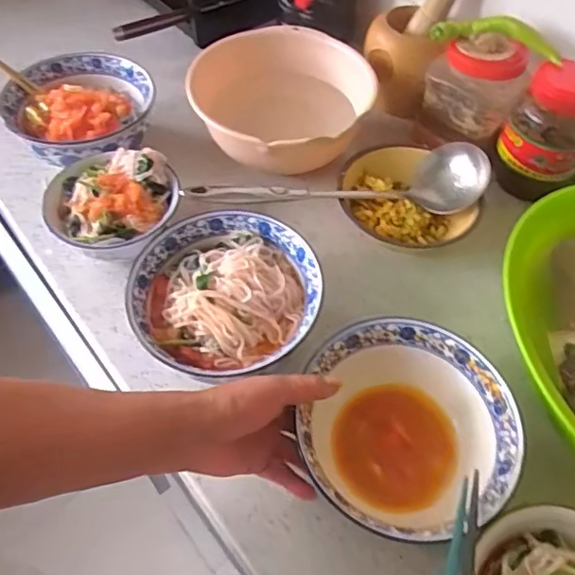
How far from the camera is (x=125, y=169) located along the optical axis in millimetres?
588

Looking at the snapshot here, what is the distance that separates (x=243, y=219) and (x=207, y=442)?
22.6 cm

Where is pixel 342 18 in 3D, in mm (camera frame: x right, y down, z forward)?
(81, -395, 781)

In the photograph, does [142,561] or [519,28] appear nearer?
[519,28]

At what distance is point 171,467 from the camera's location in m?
0.416

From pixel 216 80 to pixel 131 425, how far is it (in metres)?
0.469

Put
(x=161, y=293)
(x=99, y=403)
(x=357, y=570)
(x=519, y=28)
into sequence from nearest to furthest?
1. (x=99, y=403)
2. (x=357, y=570)
3. (x=161, y=293)
4. (x=519, y=28)

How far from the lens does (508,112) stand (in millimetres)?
631

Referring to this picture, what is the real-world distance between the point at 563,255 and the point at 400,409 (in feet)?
0.755

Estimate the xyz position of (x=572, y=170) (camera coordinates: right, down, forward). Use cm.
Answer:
(33.4, -13.7, 63.0)

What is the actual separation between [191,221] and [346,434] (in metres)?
0.244

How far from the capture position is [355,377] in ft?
1.740

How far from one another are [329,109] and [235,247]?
0.278m

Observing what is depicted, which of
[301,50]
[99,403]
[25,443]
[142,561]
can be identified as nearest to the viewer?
[25,443]

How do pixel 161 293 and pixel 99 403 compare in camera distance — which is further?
pixel 161 293

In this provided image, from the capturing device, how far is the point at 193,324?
50.0cm

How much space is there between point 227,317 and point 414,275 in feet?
0.796

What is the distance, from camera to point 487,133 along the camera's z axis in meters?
0.658

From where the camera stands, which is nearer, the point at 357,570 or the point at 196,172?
the point at 357,570

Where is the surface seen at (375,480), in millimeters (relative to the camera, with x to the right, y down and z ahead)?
(74, 158, 483)

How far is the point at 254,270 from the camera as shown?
0.518 m

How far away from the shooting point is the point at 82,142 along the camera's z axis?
0.613 m

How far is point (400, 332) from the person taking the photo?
1.629ft
